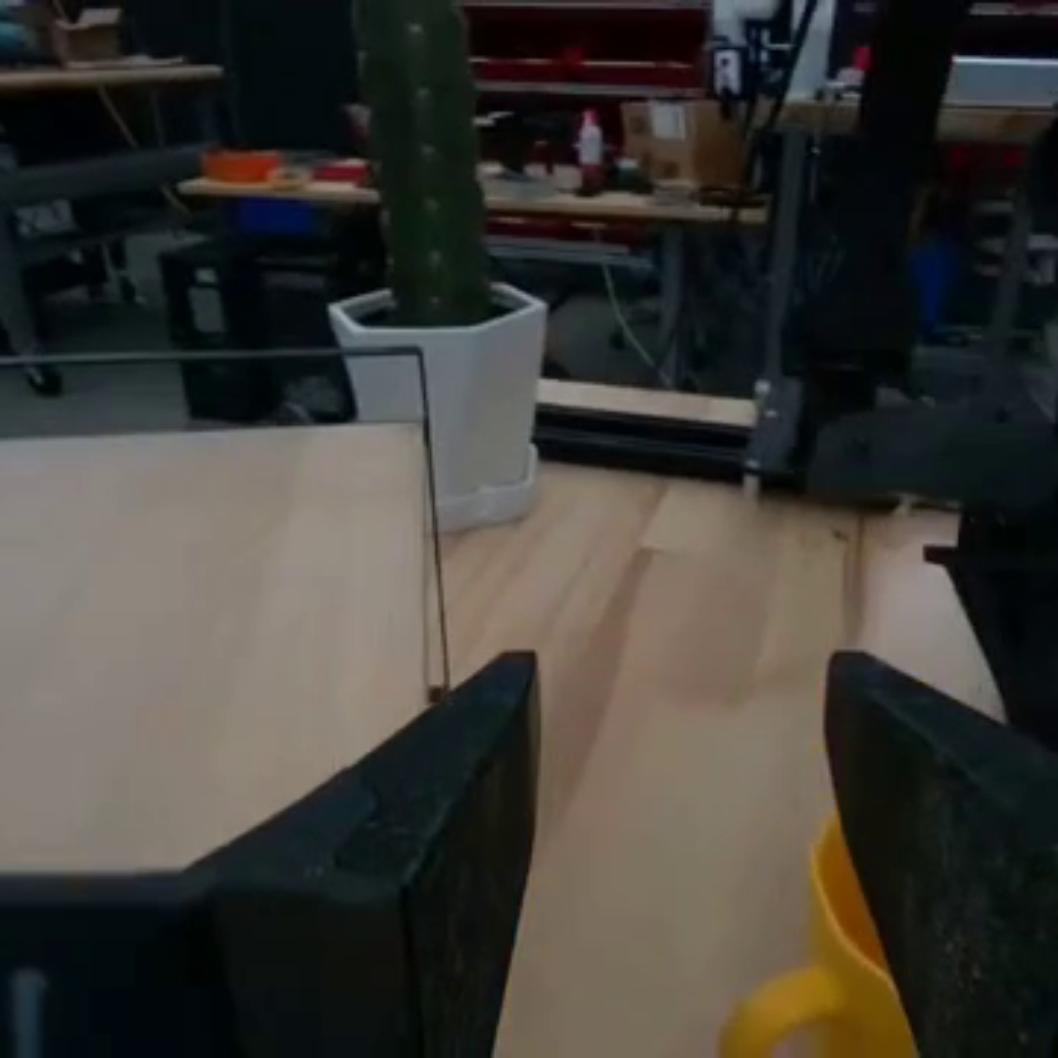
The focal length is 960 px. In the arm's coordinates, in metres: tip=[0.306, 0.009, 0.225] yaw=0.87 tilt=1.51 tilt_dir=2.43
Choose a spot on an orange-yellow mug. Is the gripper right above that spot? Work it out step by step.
Orange-yellow mug: at (836, 997)
Spot straight below the gripper: below the image
Offset right in the image ~ 0.055 m
Offset up in the image ~ 0.084 m
Image right, in the arm's axes = (cos(yaw), sin(yaw)) = (cos(0.87), sin(0.87)) = (0.645, 0.764)
Image up, in the arm's axes = (-sin(yaw), cos(yaw)) = (-0.764, 0.645)
Move = offset right * image right + offset up * image up = 0.055 * (0.645, 0.764) + 0.084 * (-0.764, 0.645) = (-0.029, 0.096) m
Goal = tip + move = (0.306, 0.009) + (-0.029, 0.096) = (0.277, 0.105) m
Distance to move = sqrt((-0.029)**2 + 0.096**2) = 0.100 m
Lined up (within 0.02 m)? 0.100 >= 0.02, so no
